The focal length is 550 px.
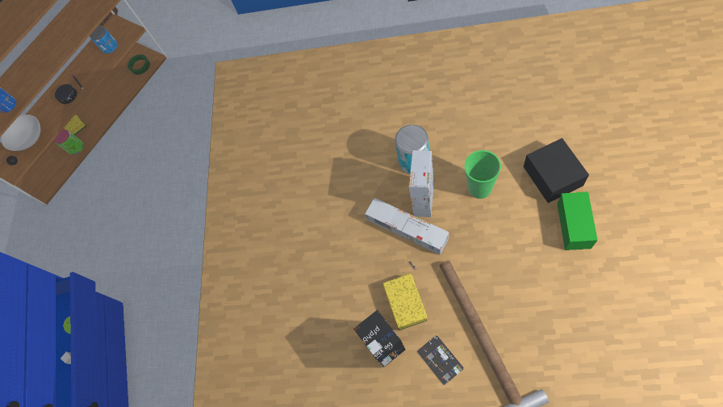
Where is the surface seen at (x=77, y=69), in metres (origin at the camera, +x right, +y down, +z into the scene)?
(-1.270, -0.600, 2.455)

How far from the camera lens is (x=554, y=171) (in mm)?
1183

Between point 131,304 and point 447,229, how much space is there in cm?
152.0

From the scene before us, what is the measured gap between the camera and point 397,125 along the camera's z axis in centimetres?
135.4

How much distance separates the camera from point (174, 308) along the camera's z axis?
85.34 inches

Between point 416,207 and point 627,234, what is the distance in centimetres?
44.8

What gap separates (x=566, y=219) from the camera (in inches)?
44.92

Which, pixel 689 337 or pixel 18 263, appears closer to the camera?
pixel 689 337

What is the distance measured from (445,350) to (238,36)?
2047 mm

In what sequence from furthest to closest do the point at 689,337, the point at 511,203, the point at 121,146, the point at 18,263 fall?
the point at 121,146 → the point at 18,263 → the point at 511,203 → the point at 689,337

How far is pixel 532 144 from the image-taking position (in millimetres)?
1280

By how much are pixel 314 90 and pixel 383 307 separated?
0.60 m

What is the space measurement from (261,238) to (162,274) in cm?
112.3

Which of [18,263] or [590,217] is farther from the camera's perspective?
[18,263]

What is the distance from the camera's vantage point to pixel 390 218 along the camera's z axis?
1.22m

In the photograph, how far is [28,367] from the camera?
1585mm

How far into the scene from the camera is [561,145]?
3.950ft

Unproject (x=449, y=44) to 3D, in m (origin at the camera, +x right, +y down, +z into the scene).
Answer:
(0.229, -0.411, 1.424)

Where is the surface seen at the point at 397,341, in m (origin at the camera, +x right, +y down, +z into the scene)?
(0.067, 0.256, 1.023)

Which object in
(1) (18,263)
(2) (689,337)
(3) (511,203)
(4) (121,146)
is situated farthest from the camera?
(4) (121,146)

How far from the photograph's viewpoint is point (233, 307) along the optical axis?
123.4 cm

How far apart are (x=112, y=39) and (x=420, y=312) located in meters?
2.02
